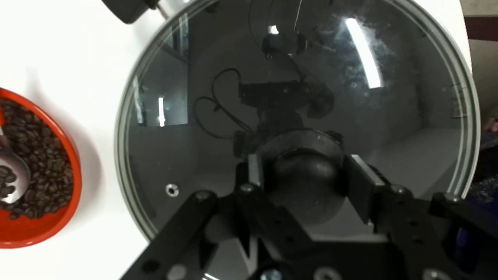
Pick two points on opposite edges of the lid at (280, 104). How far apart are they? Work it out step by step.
Real size: about 24.3 cm
Opposite edges: (117, 127), (471, 78)
Size in pixels = sqrt((471 - 117)^2 + (127 - 78)^2) = 357 px
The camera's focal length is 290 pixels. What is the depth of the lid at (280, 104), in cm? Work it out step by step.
Depth = focal length * real size / size in pixels = 290 * 24.3 / 357 = 19.7 cm
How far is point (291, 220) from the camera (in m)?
0.097
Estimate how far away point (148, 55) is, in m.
0.184
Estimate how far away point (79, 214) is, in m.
0.331
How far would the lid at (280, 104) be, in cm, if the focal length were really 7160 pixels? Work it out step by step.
Depth = focal length * real size / size in pixels = 7160 * 24.3 / 357 = 487.4 cm
